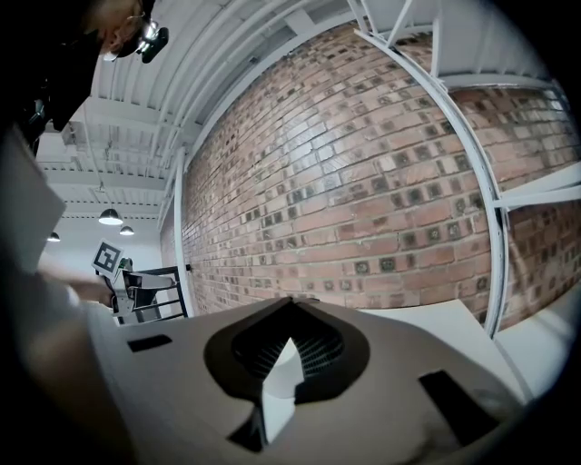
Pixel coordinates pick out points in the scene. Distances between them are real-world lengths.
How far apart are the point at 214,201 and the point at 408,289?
49.76 inches

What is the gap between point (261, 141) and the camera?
0.684 m

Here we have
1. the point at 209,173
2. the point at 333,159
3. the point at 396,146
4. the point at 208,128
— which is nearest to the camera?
the point at 396,146

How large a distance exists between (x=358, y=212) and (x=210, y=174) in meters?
1.255

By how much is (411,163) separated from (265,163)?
24.69 inches

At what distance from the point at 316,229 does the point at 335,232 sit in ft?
0.242

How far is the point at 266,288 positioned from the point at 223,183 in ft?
2.574

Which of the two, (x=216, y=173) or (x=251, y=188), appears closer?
(x=251, y=188)

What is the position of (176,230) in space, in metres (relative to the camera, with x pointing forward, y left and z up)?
(1.359, 1.376, 0.000)

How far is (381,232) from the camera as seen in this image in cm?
37.5

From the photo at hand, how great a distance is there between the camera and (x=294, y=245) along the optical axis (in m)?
0.563

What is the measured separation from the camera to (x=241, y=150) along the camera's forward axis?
0.798 m

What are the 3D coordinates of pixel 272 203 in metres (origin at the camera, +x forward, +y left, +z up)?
(0.632, 0.088, 0.124)

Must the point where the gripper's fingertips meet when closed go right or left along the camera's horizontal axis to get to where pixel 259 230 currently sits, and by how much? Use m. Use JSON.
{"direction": "left", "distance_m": 0.159}

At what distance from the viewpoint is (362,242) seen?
0.410 meters

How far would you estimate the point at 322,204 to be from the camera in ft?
1.605

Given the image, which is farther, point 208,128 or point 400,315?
point 208,128

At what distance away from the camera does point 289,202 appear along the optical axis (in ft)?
1.897

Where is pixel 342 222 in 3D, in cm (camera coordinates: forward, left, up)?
(44.8, -17.4, 2.8)

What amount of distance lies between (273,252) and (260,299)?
302 mm

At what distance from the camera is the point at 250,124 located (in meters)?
0.758

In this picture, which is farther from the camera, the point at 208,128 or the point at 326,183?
the point at 208,128

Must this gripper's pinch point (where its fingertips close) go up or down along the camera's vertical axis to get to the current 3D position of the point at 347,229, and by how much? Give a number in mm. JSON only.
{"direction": "up", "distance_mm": 56}

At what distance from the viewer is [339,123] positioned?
17.07 inches

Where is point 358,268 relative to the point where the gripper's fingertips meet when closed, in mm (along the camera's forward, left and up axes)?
(310, -226, -73)

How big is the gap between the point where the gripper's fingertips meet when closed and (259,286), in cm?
66.6

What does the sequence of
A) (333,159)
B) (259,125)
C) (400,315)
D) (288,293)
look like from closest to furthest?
1. (400,315)
2. (333,159)
3. (288,293)
4. (259,125)
